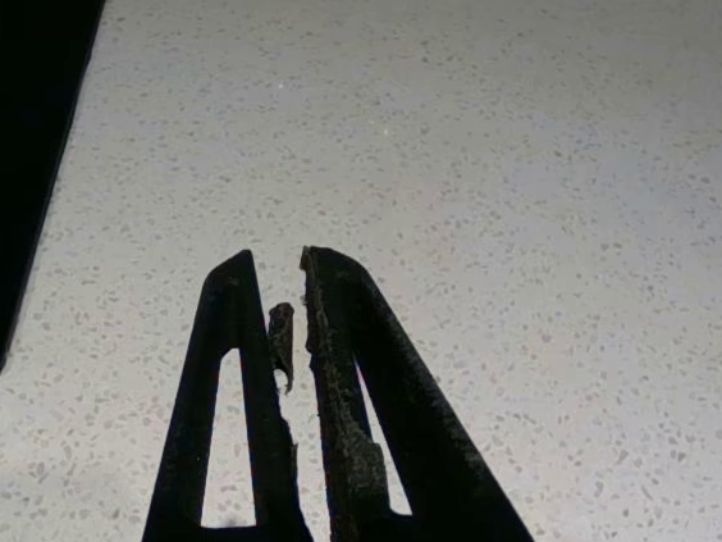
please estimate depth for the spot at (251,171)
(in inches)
Depth: 15.2 inches.
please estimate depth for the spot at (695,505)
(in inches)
Depth: 12.5 inches.
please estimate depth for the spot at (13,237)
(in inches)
Depth: 13.7 inches.
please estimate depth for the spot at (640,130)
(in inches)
Depth: 16.6 inches.
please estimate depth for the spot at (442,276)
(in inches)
Depth: 14.3 inches.
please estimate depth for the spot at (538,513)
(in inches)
Depth: 12.1 inches.
